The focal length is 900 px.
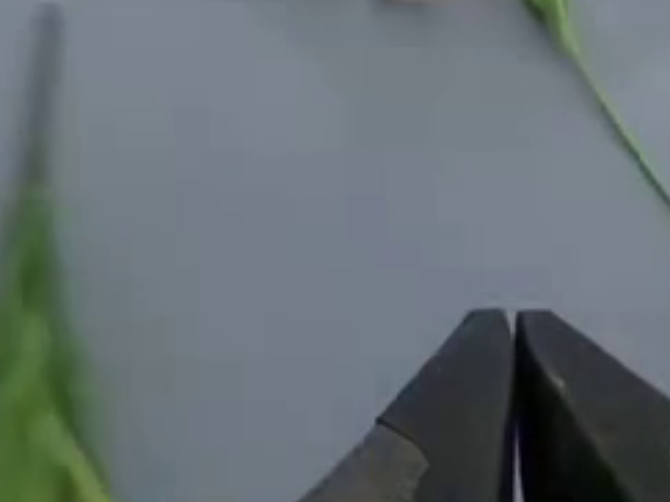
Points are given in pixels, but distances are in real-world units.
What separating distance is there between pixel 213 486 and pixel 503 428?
203mm

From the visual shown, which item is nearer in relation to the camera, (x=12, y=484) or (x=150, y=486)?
(x=12, y=484)

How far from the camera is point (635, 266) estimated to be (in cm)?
37.1

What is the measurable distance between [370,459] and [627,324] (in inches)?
11.86

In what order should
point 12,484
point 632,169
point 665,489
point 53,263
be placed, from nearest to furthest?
point 665,489
point 12,484
point 53,263
point 632,169

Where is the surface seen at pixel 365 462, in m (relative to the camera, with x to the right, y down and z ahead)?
(0.003, 0.016, 0.069)

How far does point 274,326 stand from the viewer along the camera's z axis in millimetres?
305

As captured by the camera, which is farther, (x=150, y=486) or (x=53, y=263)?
(x=53, y=263)

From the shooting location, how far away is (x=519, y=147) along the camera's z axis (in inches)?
15.78

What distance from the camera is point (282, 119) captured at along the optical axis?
37.1 cm

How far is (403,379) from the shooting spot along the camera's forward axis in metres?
0.305

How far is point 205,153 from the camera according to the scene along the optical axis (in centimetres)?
34.8

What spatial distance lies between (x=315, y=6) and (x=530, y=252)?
16.2 cm

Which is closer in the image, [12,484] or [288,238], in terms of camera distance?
[12,484]

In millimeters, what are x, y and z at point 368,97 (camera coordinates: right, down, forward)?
(15, -68, 395)

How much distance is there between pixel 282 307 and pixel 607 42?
0.909ft

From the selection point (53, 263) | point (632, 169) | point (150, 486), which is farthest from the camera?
point (632, 169)

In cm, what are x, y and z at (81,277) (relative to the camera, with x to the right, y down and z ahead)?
(-8.0, 0.8, 29.7)

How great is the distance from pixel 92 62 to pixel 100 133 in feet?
0.130

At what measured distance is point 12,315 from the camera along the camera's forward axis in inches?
10.74

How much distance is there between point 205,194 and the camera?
0.334 m

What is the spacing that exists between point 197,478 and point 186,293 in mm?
65

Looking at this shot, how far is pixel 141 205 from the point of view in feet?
1.058
